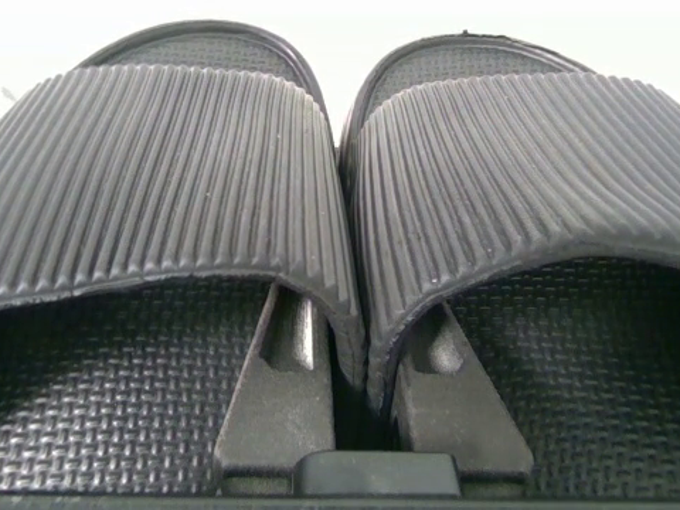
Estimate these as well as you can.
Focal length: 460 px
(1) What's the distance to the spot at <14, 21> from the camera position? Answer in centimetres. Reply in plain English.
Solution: The distance from the camera to the spot at <14, 21> is 35.5 centimetres.
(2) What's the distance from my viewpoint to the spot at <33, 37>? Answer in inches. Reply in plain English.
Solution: In camera coordinates, the spot at <33, 37> has a depth of 13.6 inches.
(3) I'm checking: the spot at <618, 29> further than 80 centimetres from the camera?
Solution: no
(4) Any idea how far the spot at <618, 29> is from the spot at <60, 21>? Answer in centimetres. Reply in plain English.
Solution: From the spot at <618, 29> to the spot at <60, 21> it is 44.2 centimetres.
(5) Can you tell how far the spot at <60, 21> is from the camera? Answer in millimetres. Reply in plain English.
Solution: The spot at <60, 21> has a depth from the camera of 354 millimetres.
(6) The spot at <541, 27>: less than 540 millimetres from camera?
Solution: yes
